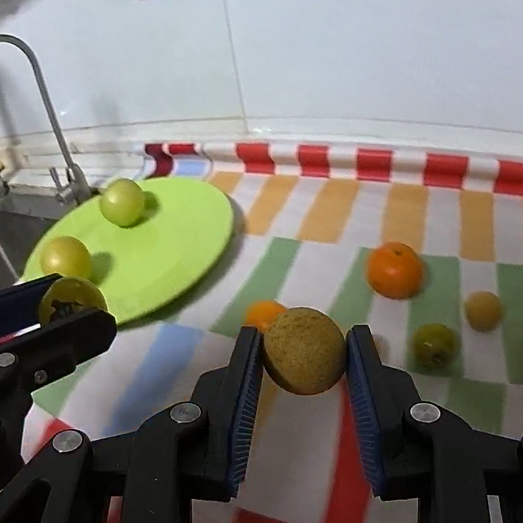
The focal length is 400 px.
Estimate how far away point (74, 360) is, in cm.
11.8
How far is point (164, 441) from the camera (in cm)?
6.8
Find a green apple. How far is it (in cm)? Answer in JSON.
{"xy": [123, 203], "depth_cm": 37.3}
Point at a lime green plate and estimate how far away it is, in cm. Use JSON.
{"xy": [144, 265], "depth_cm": 34.3}
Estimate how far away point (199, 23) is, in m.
0.39
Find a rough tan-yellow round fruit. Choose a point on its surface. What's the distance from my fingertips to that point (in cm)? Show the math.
Where the fingertips would meet: at (306, 340), depth ≈ 12.9 cm
Rough tan-yellow round fruit: at (306, 358), depth ≈ 10.8 cm
Forward = object depth - fingertip depth = 10.8 - 12.9 = -2.1 cm
Right of the fingertips ≈ 0.0 cm
Down from the fingertips ≈ -0.1 cm
Distance = √(forward² + right² + down²) = √((-2.1)² + 0.0² + (-0.1)²) = 2.1 cm
